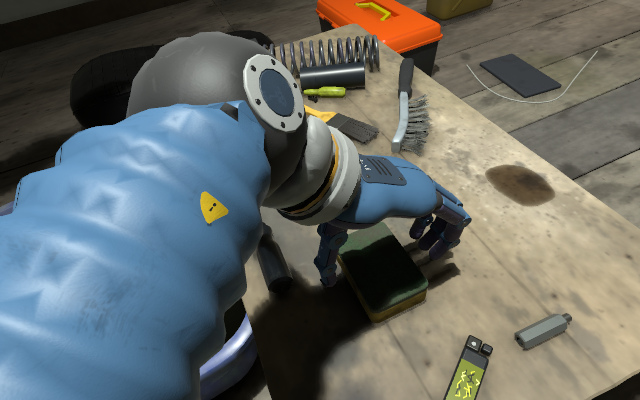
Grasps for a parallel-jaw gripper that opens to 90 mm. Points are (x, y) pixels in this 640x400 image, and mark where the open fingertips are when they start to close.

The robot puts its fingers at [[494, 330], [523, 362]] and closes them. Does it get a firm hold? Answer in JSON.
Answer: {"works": false, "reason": "slips"}

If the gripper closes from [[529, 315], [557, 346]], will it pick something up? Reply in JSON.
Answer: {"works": true}

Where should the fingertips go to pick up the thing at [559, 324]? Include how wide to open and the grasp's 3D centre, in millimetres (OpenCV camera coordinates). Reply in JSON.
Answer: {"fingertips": [[527, 312], [560, 349]], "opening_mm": 39, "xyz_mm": [210, 123, 338]}

